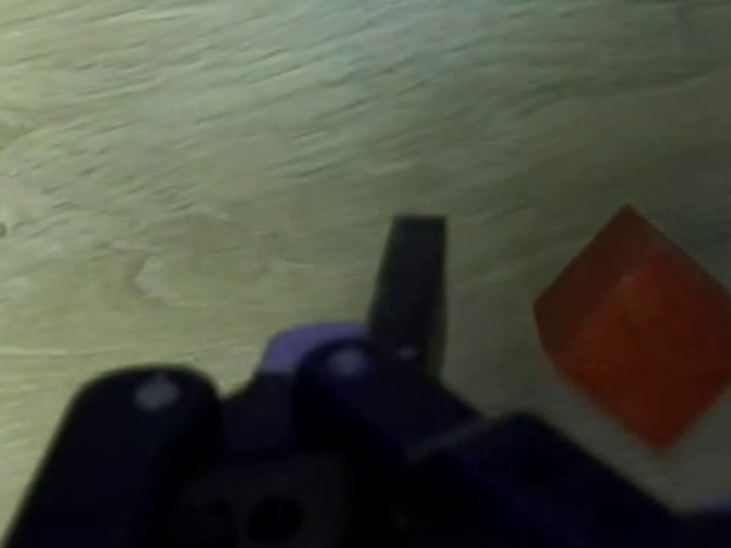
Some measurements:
1. Give me the width of the orange block, please.
2.0in.
